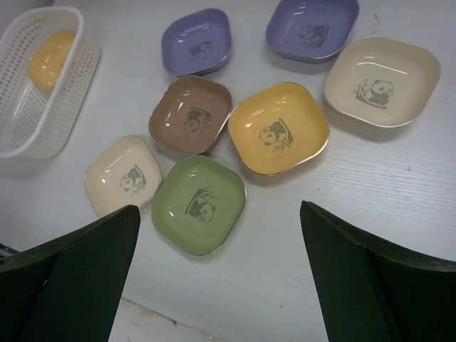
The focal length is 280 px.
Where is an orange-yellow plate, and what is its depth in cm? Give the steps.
Pixel: (279, 128)
Opposite edges: (237, 149), (318, 108)
Span in the image = √((318 - 237)² + (149 - 108)²) = 91 px
Physical span ≈ 14.1 cm
Depth = focal length · physical span / span in the image = 280 · 14.1 / 91 = 43.4 cm
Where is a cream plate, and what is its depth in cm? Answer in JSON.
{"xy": [382, 80], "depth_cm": 44.4}
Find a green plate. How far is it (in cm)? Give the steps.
Pixel: (198, 203)
Opposite edges: (174, 242), (222, 166)
Span in the image = √((222 - 174)² + (242 - 166)²) = 90 px
Physical span ≈ 14.3 cm
Depth = focal length · physical span / span in the image = 280 · 14.3 / 90 = 44.5 cm
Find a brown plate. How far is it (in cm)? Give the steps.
Pixel: (189, 117)
Opposite edges: (172, 149), (208, 80)
Span in the image = √((208 - 172)² + (149 - 80)²) = 78 px
Physical span ≈ 14.1 cm
Depth = focal length · physical span / span in the image = 280 · 14.1 / 78 = 50.6 cm
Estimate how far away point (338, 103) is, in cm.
44.7
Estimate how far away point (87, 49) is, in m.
0.603
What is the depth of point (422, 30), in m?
0.454
